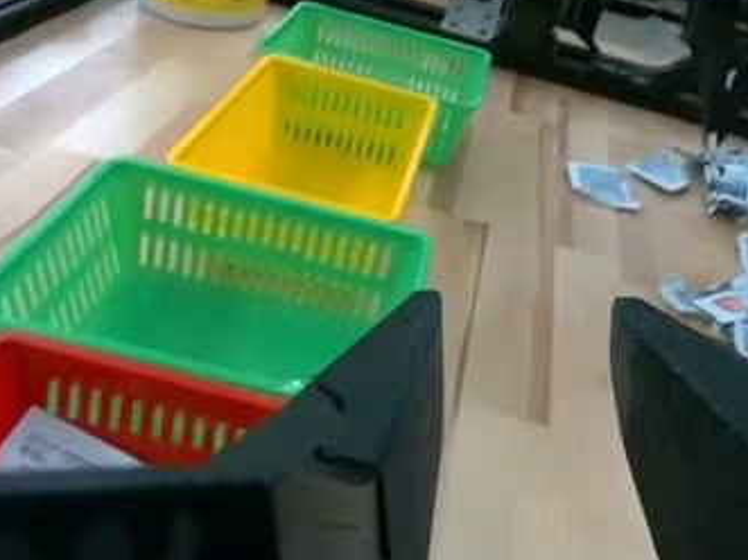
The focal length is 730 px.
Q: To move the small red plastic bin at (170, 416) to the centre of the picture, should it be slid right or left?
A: right
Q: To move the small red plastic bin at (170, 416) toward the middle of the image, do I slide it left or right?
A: right
